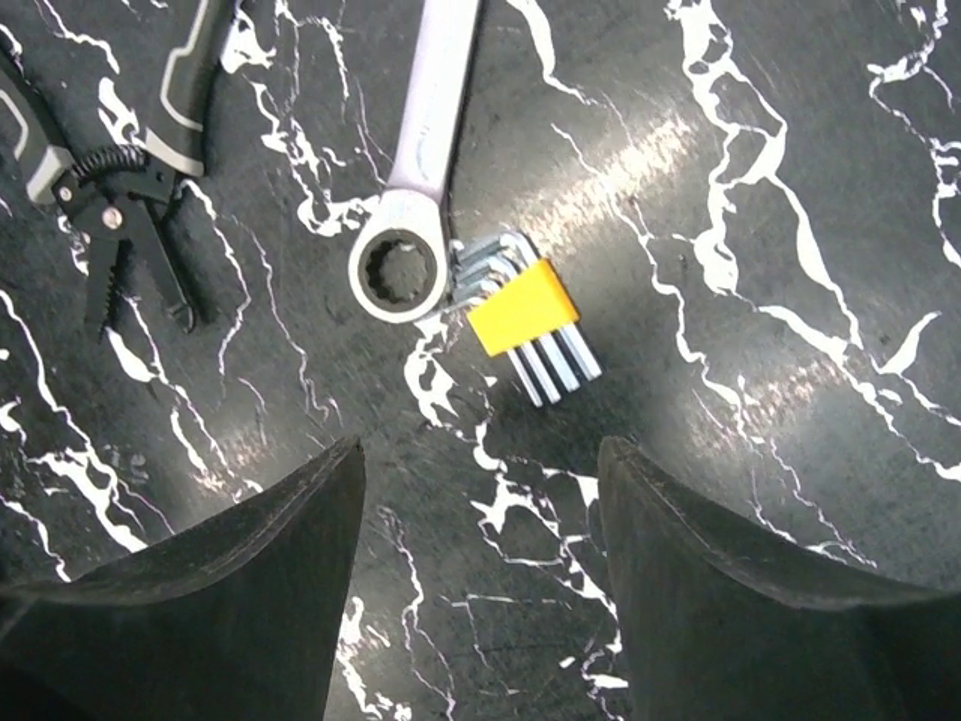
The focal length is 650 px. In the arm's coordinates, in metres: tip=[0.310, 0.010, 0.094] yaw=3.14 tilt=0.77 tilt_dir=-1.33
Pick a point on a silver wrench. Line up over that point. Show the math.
Silver wrench: at (404, 229)
Going straight down, the gripper lands at: (531, 392)
Offset right in the image ≈ -0.043 m
Offset up in the image ≈ 0.056 m
Image right, in the arm's axes = (cos(yaw), sin(yaw)) = (cos(3.14), sin(3.14)) = (-1.000, 0.002)
Image up, in the arm's axes = (-sin(yaw), cos(yaw)) = (-0.002, -1.000)
Move = offset right × image right + offset up × image up = -0.043 × (-1.000, 0.002) + 0.056 × (-0.002, -1.000) = (0.043, -0.056) m
Goal = tip + move = (0.310, 0.010) + (0.043, -0.056) = (0.353, -0.046) m
Length of the move = √(0.043² + (-0.056)²) = 0.071 m
Already lined up (within 0.02 m)? 0.071 ≥ 0.02, so no
